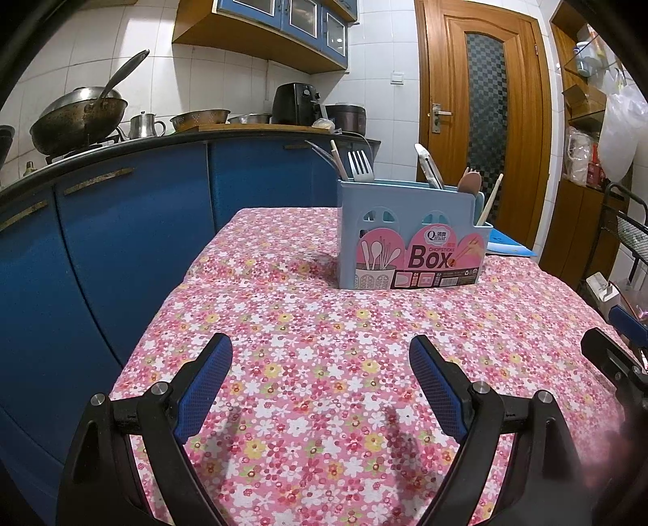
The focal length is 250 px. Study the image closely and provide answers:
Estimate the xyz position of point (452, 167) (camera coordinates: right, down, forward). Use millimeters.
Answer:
(751, -591, 1213)

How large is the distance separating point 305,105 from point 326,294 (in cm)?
114.5

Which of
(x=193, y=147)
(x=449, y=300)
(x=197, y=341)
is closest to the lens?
(x=197, y=341)

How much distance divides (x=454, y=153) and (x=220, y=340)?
150.7cm

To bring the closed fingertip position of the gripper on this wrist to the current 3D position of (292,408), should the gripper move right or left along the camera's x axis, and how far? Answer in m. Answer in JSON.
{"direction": "left", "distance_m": 0.019}

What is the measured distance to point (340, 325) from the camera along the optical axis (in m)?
0.21

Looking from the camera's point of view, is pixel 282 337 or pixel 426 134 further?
pixel 426 134

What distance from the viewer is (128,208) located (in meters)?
0.38

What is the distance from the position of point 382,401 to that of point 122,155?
55.3 centimetres

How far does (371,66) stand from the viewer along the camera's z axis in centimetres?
121.9

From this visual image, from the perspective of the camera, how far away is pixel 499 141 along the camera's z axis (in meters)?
1.03

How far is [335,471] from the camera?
100mm

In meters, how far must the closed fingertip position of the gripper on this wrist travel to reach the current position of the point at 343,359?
0.06

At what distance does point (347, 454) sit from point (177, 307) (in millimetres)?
208

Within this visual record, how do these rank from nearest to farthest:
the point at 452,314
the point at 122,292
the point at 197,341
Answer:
the point at 197,341, the point at 452,314, the point at 122,292

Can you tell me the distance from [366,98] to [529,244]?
1.43m

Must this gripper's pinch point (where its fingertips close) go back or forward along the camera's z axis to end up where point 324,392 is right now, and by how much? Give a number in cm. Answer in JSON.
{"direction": "forward", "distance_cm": 2.0}

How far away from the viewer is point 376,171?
154.8 centimetres

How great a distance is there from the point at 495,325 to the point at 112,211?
621 millimetres

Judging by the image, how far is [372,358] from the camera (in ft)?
0.58

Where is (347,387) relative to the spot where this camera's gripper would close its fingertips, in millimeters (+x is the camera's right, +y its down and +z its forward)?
(16, 44, 23)

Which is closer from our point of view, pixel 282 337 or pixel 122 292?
pixel 282 337

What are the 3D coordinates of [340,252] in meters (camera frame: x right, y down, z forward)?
(0.019, -0.019, 0.265)

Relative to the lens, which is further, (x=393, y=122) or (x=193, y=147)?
(x=393, y=122)

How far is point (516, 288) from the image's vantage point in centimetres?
25.4

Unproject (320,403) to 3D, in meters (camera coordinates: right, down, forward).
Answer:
(-0.002, 0.085, 0.142)

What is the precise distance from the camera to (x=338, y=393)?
5.88 inches
